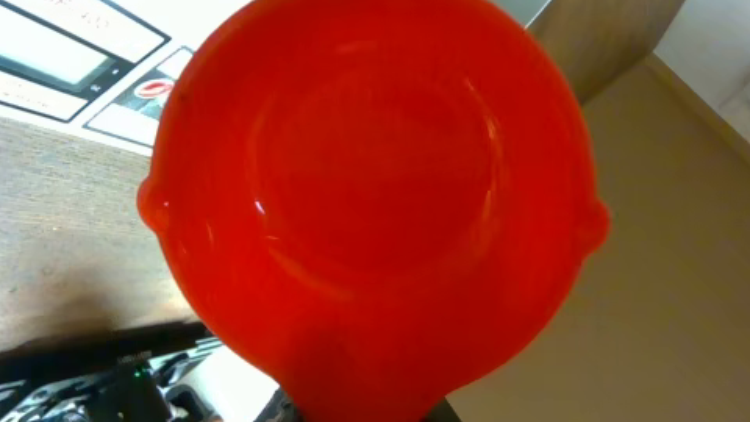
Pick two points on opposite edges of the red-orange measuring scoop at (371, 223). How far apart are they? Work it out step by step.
Real size ≈ 6.4 cm
Endpoints: (207, 325), (574, 98)
Size in pixels = √((574 − 207)² + (325 − 98)²) = 432 px
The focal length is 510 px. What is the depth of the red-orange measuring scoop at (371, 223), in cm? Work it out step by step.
Depth = focal length × real size ÷ size in pixels = 510 × 6.4 ÷ 432 = 7.6 cm
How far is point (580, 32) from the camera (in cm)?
54.0
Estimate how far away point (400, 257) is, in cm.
8.2
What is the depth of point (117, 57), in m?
0.18
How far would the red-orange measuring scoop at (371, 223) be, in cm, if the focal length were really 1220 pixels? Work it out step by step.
Depth = focal length × real size ÷ size in pixels = 1220 × 6.4 ÷ 432 = 18.1 cm
